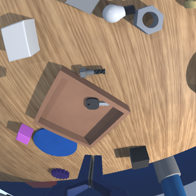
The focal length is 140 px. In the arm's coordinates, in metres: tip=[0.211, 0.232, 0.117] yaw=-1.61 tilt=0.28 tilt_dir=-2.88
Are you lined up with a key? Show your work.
Key: pixel (94, 103)
Where the gripper would land: (93, 95)
Offset right in the image ≈ 0.001 m
Offset up in the image ≈ -0.011 m
Image right, in the arm's axes = (cos(yaw), sin(yaw)) = (cos(-1.61), sin(-1.61)) = (-0.039, -0.999)
Image up, in the arm's axes = (-sin(yaw), cos(yaw)) = (0.999, -0.039)
Move = offset right × image right + offset up × image up = 0.001 × (-0.039, -0.999) + (-0.011) × (0.999, -0.039) = (-0.011, -0.001) m
New position = tip + move = (0.211, 0.232) + (-0.011, -0.001) = (0.200, 0.231) m
Length of the move = √((-0.011)² + (-0.001)²) = 0.011 m
Lined up (within 0.02 m)? 0.011 < 0.02, so yes
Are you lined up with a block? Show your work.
Block: pixel (20, 39)
Where the gripper would land: (93, 95)
Offset right in the image ≈ -0.080 m
Offset up in the image ≈ 0.095 m
Image right, in the arm's axes = (cos(yaw), sin(yaw)) = (cos(-1.61), sin(-1.61)) = (-0.039, -0.999)
Image up, in the arm's axes = (-sin(yaw), cos(yaw)) = (0.999, -0.039)
Move = offset right × image right + offset up × image up = -0.080 × (-0.039, -0.999) + 0.095 × (0.999, -0.039) = (0.098, 0.076) m
New position = tip + move = (0.211, 0.232) + (0.098, 0.076) = (0.309, 0.308) m
Length of the move = √(0.098² + 0.076²) = 0.124 m
Lined up (within 0.02 m)? 0.124 ≥ 0.02, so no
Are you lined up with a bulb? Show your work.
Bulb: pixel (117, 12)
Where the gripper would land: (93, 95)
Offset right in the image ≈ 0.026 m
Offset up in the image ≈ 0.117 m
Image right, in the arm's axes = (cos(yaw), sin(yaw)) = (cos(-1.61), sin(-1.61)) = (-0.039, -0.999)
Image up, in the arm's axes = (-sin(yaw), cos(yaw)) = (0.999, -0.039)
Move = offset right × image right + offset up × image up = 0.026 × (-0.039, -0.999) + 0.117 × (0.999, -0.039) = (0.116, -0.031) m
New position = tip + move = (0.211, 0.232) + (0.116, -0.031) = (0.327, 0.201) m
Length of the move = √(0.116² + (-0.031)²) = 0.120 m
Lined up (within 0.02 m)? 0.120 ≥ 0.02, so no
